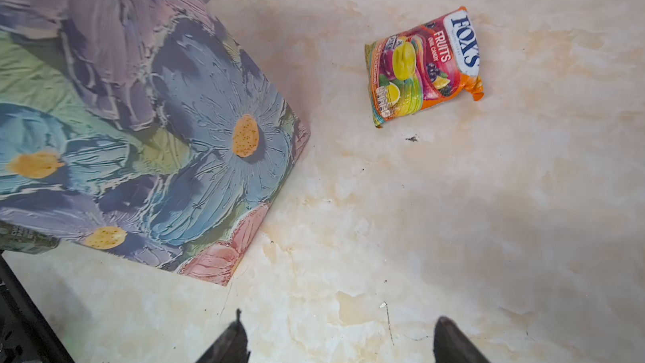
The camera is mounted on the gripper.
(1) Relative to the paper bag at (x=132, y=120), is steering to the left a move away from or toward it?
Solution: toward
(2) To slip past the bright candy packet at (x=422, y=65) without contact, should the gripper travel along the right or left part of the frame?
Solution: left
